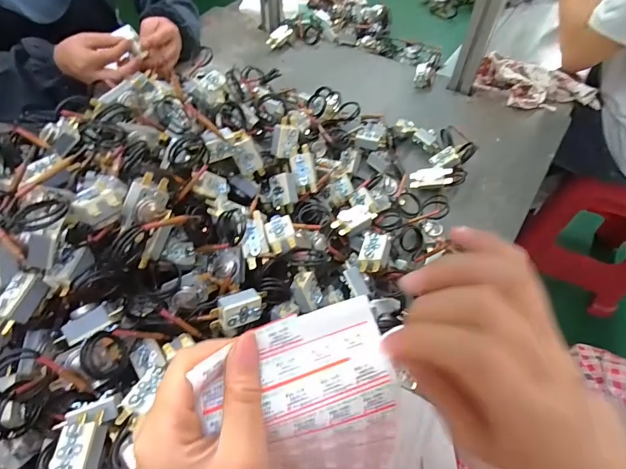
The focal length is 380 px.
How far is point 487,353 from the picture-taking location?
14.8cm

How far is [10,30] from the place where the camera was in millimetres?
799

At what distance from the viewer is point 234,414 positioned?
178mm

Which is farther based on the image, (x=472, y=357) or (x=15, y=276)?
(x=15, y=276)

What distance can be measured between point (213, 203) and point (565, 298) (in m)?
1.11

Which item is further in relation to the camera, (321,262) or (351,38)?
(351,38)

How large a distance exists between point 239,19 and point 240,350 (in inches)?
38.35

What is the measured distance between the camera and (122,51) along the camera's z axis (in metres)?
0.66

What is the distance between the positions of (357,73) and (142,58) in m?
0.41

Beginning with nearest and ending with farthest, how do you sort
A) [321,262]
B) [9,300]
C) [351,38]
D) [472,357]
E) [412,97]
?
[472,357], [9,300], [321,262], [412,97], [351,38]

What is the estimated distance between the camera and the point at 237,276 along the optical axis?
0.39 m

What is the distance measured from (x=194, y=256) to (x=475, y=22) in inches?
24.08

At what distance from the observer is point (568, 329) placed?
1.15m

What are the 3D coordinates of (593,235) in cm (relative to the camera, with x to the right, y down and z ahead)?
(100.4, 0.5, 138.8)

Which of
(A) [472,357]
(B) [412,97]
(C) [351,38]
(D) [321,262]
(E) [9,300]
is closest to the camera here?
(A) [472,357]

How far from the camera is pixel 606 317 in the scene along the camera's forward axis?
3.711 ft

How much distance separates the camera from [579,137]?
94.0 cm

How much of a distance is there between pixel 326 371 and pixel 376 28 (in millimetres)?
884

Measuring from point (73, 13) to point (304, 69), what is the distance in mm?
564

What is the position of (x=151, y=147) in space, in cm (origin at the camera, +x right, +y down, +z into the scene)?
(-16.5, -8.8, 37.5)

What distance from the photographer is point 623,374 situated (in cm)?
23.5

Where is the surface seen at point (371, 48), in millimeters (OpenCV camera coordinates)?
(133, -428, 870)

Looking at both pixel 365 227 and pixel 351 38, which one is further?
pixel 351 38
